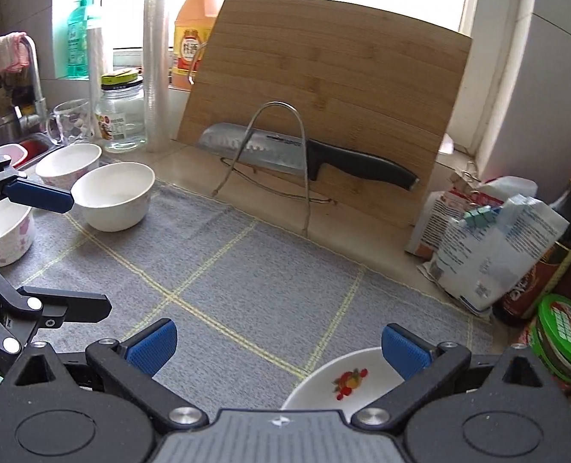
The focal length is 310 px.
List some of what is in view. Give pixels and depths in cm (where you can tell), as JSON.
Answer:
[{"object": "plain bowl", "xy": [116, 196]}, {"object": "glass jar", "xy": [122, 111]}, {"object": "fruit-printed white bowl", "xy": [346, 379], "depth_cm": 21.3}, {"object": "floral bowl", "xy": [0, 230]}]

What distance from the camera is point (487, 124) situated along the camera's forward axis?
0.401 m

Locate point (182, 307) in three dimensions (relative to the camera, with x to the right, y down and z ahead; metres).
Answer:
(-0.098, 0.071, 0.285)

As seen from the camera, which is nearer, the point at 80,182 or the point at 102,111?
the point at 80,182

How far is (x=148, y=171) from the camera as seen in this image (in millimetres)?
378

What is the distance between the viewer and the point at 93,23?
0.612m

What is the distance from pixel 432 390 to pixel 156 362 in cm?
9.4

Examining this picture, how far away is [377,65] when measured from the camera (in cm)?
32.4

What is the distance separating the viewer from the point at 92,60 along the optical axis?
19.08 inches

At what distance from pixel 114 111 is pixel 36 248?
0.952 feet

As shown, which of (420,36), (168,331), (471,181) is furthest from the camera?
(471,181)

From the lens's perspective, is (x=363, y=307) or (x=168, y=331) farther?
(x=363, y=307)

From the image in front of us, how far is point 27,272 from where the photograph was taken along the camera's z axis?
28.1cm

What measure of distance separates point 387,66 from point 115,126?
45.9 centimetres

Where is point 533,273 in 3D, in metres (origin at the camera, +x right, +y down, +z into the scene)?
(0.269, 0.041, 0.266)

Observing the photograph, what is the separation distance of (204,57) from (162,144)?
0.639 ft

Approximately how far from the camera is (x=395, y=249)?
0.396 meters

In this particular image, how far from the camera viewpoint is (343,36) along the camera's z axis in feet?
1.089
